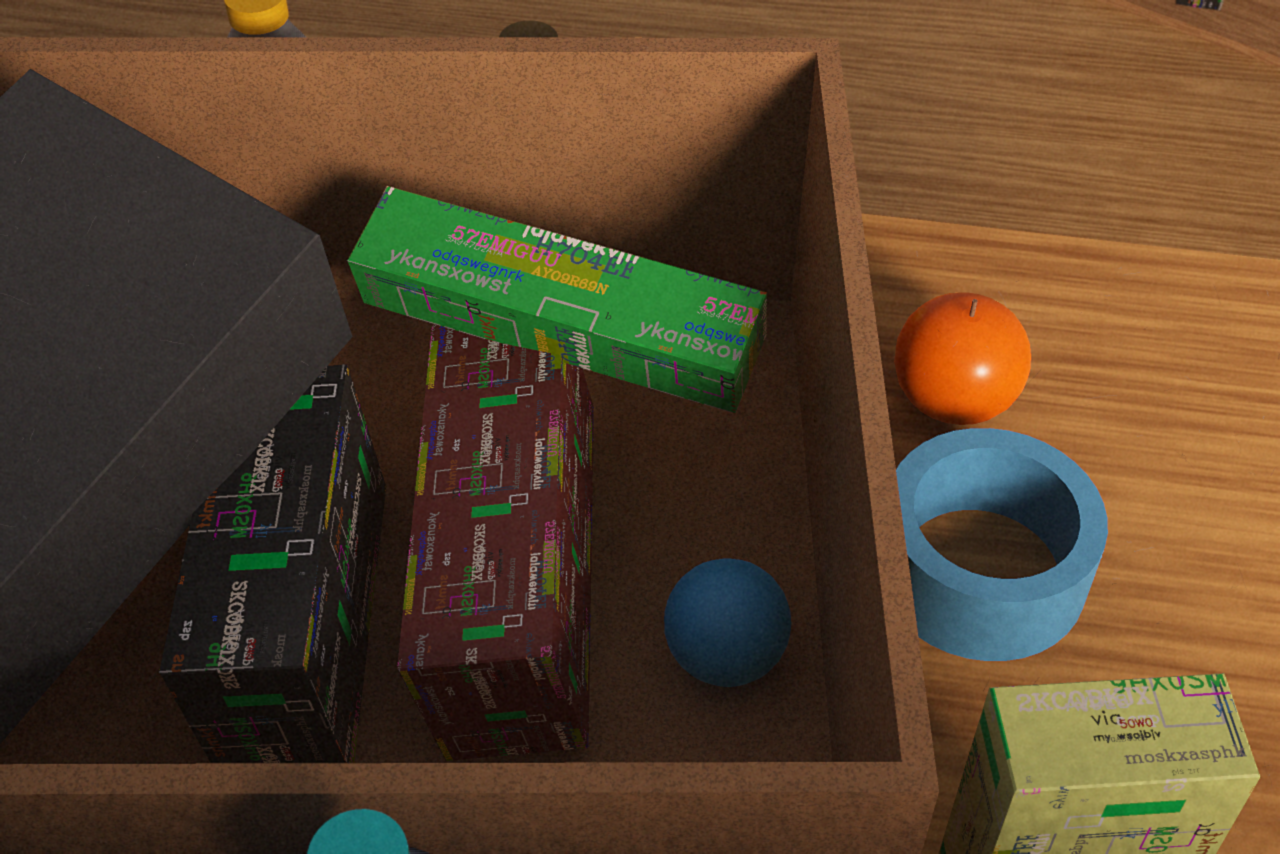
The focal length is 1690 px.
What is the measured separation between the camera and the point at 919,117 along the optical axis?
2438 millimetres

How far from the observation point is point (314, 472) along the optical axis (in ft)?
2.387

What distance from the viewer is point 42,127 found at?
72.3cm

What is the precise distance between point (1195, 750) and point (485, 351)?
37.6 cm

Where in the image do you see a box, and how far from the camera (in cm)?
(561, 297), 76.1 cm

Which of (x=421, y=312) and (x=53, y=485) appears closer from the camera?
(x=53, y=485)

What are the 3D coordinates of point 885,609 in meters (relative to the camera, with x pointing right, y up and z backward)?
(0.086, -0.064, -0.595)

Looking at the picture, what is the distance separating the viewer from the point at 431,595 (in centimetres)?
70.7

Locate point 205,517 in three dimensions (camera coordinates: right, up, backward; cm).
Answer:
(-18.4, -3.8, -71.6)

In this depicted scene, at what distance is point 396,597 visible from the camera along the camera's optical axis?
31.45 inches

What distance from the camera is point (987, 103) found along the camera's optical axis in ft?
8.069

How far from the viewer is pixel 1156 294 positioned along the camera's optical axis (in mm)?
937

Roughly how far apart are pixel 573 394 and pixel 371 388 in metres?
0.135

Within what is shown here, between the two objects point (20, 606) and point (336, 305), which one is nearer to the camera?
point (20, 606)

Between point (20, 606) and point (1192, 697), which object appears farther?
point (20, 606)

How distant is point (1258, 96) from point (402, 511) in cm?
200.3

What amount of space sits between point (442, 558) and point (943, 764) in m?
0.239

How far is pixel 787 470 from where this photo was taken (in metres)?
0.850
